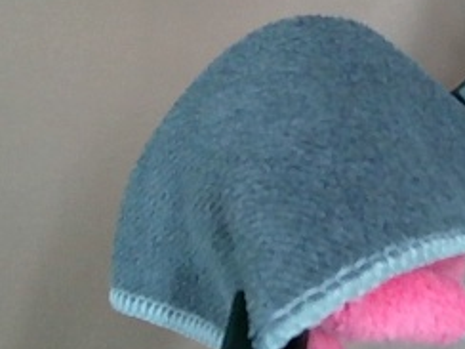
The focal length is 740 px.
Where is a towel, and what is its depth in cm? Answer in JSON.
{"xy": [321, 174], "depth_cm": 16.1}
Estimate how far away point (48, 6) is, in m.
0.533
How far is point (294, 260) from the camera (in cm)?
14.4
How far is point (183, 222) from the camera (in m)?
0.171
